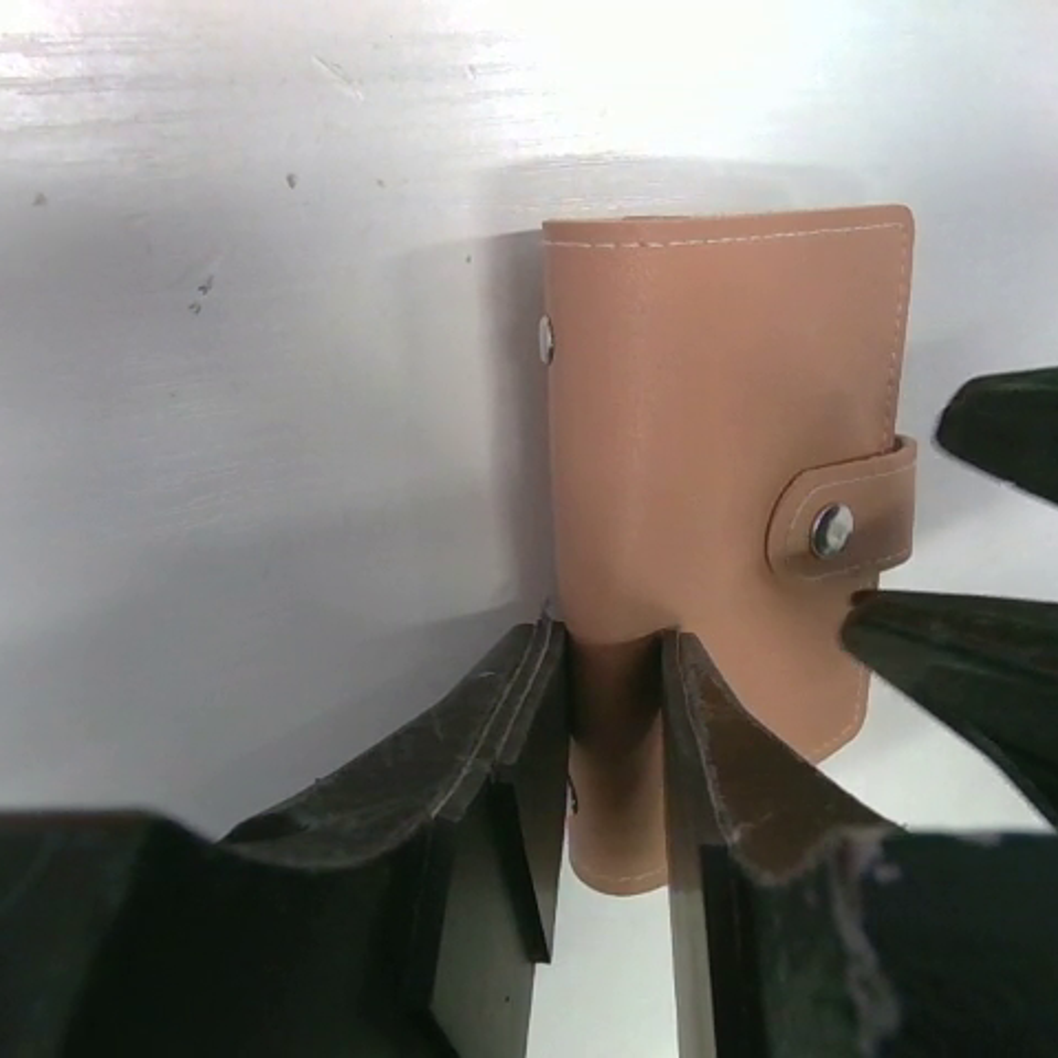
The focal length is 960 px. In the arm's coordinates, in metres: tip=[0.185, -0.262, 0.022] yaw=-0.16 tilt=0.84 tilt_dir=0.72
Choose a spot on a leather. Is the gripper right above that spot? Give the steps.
Leather: at (724, 318)
Spot straight below the gripper: (564, 618)
Gap right in the picture ≈ 0.013 m
Gap up in the picture ≈ 0.050 m
Picture right, in the arm's axes = (cos(yaw), sin(yaw)) = (cos(-0.16), sin(-0.16)) = (0.987, -0.159)
Picture up, in the arm's axes = (-sin(yaw), cos(yaw)) = (0.159, 0.987)
Move = gap right · picture right + gap up · picture up = 0.013 · (0.987, -0.159) + 0.050 · (0.159, 0.987) = (0.021, 0.047) m
Goal = tip + move = (0.185, -0.262) + (0.021, 0.047) = (0.206, -0.215) m
Distance to move = √(0.021² + 0.047²) = 0.051 m
Lined up (within 0.02 m)? 0.051 ≥ 0.02, so no
